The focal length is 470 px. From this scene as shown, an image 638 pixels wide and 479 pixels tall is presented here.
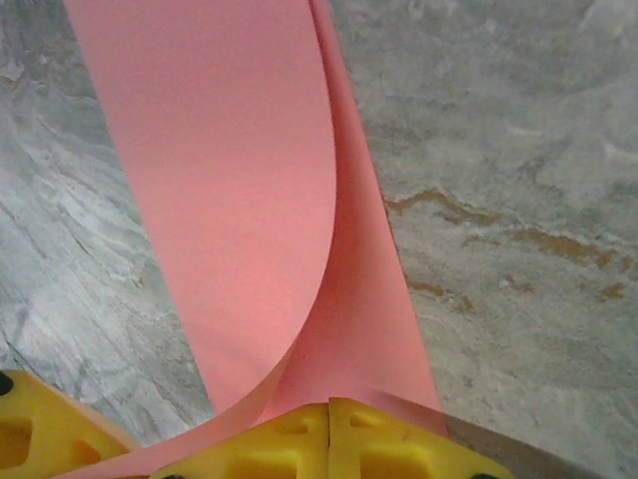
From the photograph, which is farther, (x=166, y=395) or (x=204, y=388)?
(x=166, y=395)

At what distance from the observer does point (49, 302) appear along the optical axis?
1.102 ft

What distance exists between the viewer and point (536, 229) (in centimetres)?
6.4

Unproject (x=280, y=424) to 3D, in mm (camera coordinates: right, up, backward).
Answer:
(-7, -32, -80)

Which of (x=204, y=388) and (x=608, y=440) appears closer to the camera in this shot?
(x=608, y=440)

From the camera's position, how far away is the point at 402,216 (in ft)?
0.263

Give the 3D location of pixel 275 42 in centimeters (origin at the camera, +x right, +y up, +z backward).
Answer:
(-0.8, 3.7, -8.7)

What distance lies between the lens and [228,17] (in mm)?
94

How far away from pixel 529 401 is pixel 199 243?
0.097 m

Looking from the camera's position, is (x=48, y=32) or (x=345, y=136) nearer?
(x=345, y=136)

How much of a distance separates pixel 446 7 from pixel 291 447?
0.068 m

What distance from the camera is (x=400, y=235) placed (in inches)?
3.21

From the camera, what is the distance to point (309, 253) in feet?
0.332

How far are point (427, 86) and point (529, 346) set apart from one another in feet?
0.140

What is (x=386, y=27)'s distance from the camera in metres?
0.070

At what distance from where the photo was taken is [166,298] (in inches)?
6.68

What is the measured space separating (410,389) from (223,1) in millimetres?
86

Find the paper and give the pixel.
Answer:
(227, 177)
